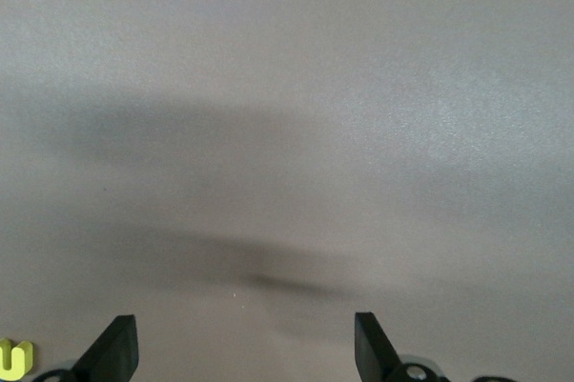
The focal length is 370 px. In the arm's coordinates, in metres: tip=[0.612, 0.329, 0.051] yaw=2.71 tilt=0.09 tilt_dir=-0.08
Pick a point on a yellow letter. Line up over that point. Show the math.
Yellow letter: pixel (9, 364)
Spot straight below the gripper: (259, 271)
Gap right in the image: about -0.162 m
Gap up in the image: about -0.064 m
Image right, in the arm's axes = (cos(yaw), sin(yaw)) = (cos(2.71), sin(2.71)) = (-0.908, 0.418)
Image up, in the arm's axes = (-sin(yaw), cos(yaw)) = (-0.418, -0.908)
Move = gap right * image right + gap up * image up = -0.162 * (-0.908, 0.418) + (-0.064) * (-0.418, -0.908) = (0.174, -0.010) m
New position = tip + move = (0.612, 0.329) + (0.174, -0.010) = (0.786, 0.319) m
Length of the move = sqrt(0.174^2 + (-0.010)^2) = 0.174 m
Lined up already (within 0.02 m)? 0.174 >= 0.02, so no
